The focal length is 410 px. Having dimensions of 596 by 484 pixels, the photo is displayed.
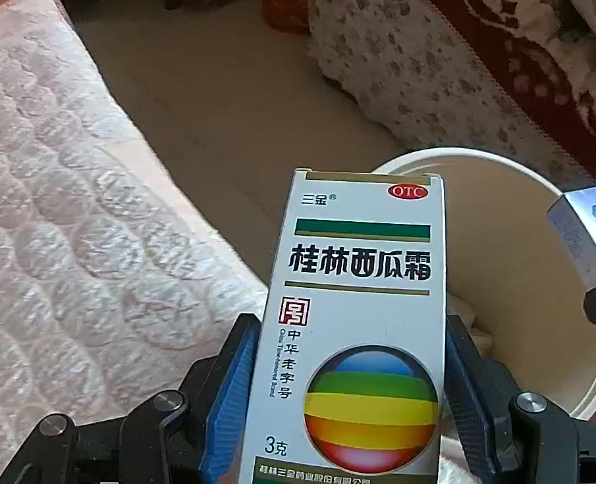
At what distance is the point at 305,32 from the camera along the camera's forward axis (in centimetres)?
103.6

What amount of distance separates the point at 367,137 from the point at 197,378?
0.811 m

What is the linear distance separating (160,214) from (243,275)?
0.053m

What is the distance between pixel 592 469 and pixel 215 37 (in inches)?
47.76

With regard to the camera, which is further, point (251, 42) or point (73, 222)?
point (251, 42)

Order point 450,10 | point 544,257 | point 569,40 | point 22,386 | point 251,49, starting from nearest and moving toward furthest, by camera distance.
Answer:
point 22,386 < point 544,257 < point 569,40 < point 450,10 < point 251,49

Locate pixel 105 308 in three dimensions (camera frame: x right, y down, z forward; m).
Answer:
(-0.088, 0.030, 0.168)

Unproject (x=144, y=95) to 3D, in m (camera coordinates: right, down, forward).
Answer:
(-0.390, -0.357, 0.916)

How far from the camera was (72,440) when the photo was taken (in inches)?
2.68

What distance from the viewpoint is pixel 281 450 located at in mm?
89

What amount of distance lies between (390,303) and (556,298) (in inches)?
13.39

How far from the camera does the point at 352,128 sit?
2.804 ft

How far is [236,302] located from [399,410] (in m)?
0.098

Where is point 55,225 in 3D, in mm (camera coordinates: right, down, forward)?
(-130, -8, 190)

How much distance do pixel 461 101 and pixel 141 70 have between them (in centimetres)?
82.1

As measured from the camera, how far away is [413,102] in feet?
2.261

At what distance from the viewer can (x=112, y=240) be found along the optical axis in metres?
0.186

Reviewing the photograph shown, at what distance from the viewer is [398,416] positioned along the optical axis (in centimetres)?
8.8

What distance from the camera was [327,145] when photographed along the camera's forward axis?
82.8cm

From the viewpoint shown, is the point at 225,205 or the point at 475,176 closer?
the point at 475,176

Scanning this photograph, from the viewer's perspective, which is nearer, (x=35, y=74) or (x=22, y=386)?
(x=22, y=386)

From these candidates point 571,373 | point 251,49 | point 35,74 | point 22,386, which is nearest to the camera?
point 22,386

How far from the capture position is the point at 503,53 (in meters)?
0.453
